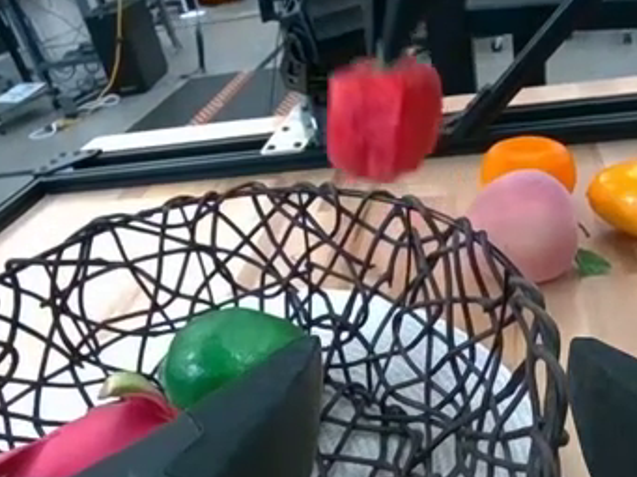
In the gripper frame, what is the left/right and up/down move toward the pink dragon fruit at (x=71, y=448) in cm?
13.0 left and 8.8 down
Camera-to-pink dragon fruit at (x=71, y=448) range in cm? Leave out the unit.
22.4
